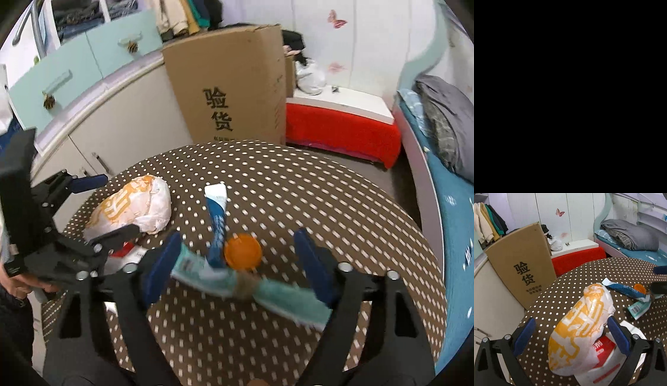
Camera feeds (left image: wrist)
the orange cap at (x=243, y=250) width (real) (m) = 0.032
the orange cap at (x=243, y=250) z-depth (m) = 0.139
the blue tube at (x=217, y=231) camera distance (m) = 0.156
